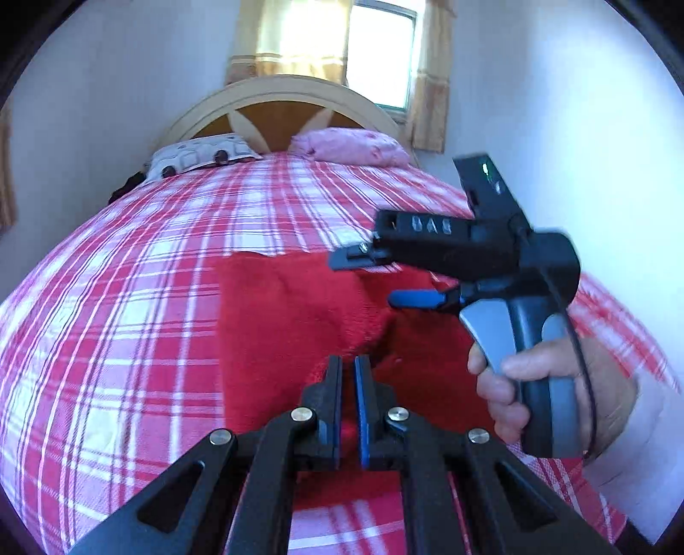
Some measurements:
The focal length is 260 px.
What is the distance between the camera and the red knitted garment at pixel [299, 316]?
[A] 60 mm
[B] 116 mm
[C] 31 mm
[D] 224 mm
[D]
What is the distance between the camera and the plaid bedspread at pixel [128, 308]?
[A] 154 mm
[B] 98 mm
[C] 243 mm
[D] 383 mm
[C]
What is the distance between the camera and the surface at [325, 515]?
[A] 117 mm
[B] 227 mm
[A]
